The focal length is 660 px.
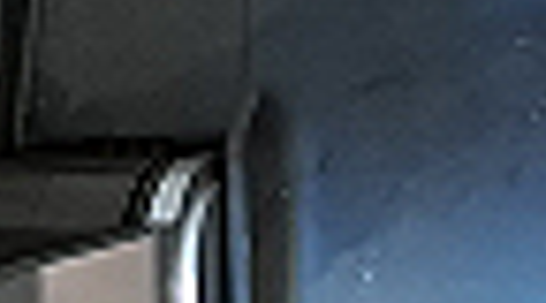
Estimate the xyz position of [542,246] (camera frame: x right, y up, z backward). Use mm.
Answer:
(151, -52, -380)

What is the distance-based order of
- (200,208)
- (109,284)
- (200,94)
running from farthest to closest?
(200,94)
(200,208)
(109,284)

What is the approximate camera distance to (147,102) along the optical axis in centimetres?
47.0

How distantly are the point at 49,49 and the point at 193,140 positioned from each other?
0.138 m

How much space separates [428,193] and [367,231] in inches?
1.66

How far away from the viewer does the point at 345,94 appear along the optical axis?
1.337 feet

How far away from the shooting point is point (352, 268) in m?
0.403

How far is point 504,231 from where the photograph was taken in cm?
38.4

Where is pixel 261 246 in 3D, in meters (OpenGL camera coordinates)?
(-0.007, -0.058, -0.414)

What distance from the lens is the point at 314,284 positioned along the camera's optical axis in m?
0.407

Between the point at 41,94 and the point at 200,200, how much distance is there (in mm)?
197

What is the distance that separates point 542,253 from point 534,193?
0.034 meters

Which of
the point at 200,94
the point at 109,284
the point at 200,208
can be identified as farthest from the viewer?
the point at 200,94

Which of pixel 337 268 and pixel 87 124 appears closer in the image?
pixel 337 268

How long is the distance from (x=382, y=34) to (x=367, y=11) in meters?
0.017

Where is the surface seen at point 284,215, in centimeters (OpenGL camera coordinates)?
(0.7, -3.9, -41.2)

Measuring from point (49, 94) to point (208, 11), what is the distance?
13.5cm

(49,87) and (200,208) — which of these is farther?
(49,87)

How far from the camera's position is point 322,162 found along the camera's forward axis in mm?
409

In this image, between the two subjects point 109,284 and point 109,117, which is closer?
point 109,284

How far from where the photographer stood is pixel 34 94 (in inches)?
19.32

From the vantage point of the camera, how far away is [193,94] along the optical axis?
0.463 m

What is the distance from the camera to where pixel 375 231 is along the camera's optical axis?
1.314 ft
